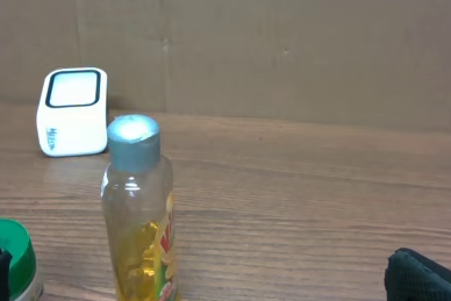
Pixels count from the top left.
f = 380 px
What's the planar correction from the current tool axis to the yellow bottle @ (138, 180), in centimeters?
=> left by 4.1 cm, then down by 5.1 cm
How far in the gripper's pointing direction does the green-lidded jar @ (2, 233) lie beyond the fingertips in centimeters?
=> roughly 12.8 cm
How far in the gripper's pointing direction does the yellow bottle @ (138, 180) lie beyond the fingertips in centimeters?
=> roughly 12.0 cm
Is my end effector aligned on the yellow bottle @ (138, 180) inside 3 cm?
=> no
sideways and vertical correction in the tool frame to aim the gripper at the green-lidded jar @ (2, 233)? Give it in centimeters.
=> left by 13.9 cm, then down by 9.8 cm
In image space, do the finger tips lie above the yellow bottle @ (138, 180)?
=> no
